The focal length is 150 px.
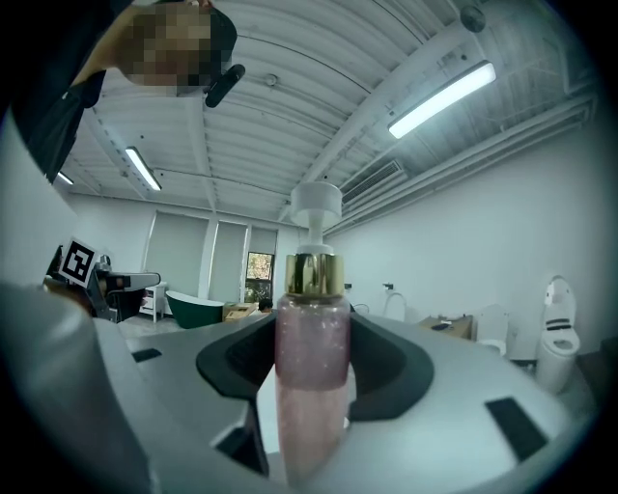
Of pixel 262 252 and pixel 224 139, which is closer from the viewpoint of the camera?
pixel 224 139

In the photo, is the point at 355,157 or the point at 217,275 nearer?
the point at 355,157

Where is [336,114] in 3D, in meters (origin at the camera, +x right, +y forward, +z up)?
(0.273, 1.269, 1.425)

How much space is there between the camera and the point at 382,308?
2.49 m

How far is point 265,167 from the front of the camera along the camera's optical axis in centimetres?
215.1

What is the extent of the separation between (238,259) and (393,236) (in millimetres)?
3595

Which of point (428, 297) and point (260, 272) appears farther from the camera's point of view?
point (260, 272)

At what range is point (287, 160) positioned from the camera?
2.02m

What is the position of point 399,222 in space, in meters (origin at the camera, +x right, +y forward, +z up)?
(1.600, 2.417, 0.407)

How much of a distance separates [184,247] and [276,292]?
2.64m

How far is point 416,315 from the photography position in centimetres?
189.1

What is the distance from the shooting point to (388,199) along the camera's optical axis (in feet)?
7.34

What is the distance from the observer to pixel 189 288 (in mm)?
2823

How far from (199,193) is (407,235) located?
173.10 inches

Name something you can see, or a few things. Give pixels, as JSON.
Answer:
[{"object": "pink pump bottle", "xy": [312, 361]}]

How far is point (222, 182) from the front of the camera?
2.51m

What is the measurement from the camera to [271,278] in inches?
155.53

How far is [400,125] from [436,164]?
4.433ft
